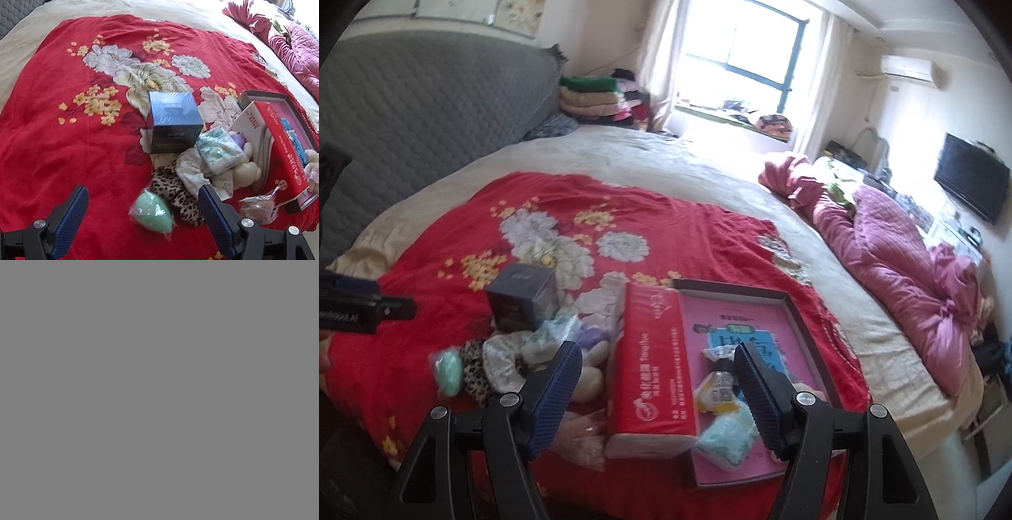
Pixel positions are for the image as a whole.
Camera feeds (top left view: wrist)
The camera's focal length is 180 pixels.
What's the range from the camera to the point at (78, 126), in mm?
That's 272 millimeters.

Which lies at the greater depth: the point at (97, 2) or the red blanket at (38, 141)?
That's the point at (97, 2).

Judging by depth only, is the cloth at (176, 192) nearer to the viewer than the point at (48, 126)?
yes

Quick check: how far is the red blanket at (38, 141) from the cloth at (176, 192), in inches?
Somewhere around 8.9 inches.

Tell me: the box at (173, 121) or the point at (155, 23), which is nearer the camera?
the box at (173, 121)

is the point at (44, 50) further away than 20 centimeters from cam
yes

